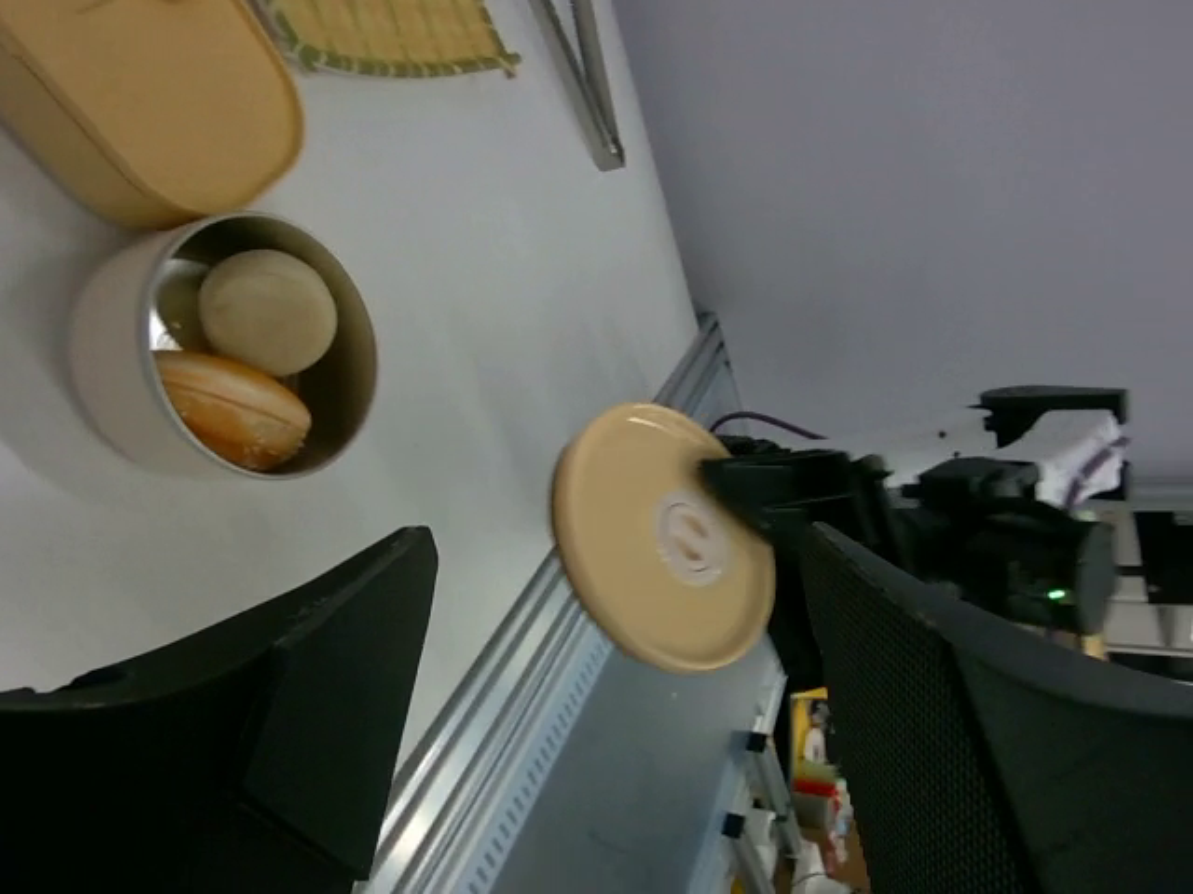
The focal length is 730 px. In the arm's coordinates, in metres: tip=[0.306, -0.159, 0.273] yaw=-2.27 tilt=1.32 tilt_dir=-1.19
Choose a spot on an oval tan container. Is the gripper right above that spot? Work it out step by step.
Oval tan container: at (159, 107)
Going straight down, the gripper lands at: (11, 550)
Gap right in the image ~ 0.010 m
Gap up in the image ~ 0.177 m
Image right, in the arm's axes = (cos(yaw), sin(yaw)) = (cos(-2.27), sin(-2.27)) = (-0.644, -0.765)
Image up, in the arm's axes = (-sin(yaw), cos(yaw)) = (0.765, -0.644)
Move = gap right * image right + gap up * image up = 0.010 * (-0.644, -0.765) + 0.177 * (0.765, -0.644) = (0.129, -0.122) m
New position = tip + move = (0.306, -0.159) + (0.129, -0.122) = (0.435, -0.281) m
Length of the move = sqrt(0.129**2 + (-0.122)**2) = 0.178 m
Lined up (within 0.02 m)? 0.178 >= 0.02, so no
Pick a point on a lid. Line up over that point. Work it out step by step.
Lid: at (664, 568)
Going straight down, the gripper lands at: (11, 550)
Gap right in the image ~ 0.141 m
Gap up in the image ~ -0.007 m
Image right, in the arm's axes = (cos(yaw), sin(yaw)) = (cos(-2.27), sin(-2.27)) = (-0.644, -0.765)
Image up, in the arm's axes = (-sin(yaw), cos(yaw)) = (0.765, -0.644)
Move = gap right * image right + gap up * image up = 0.141 * (-0.644, -0.765) + (-0.007) * (0.765, -0.644) = (-0.096, -0.103) m
New position = tip + move = (0.306, -0.159) + (-0.096, -0.103) = (0.210, -0.262) m
Length of the move = sqrt((-0.096)**2 + (-0.103)**2) = 0.141 m
Already lined up (within 0.02 m)? 0.141 >= 0.02, so no
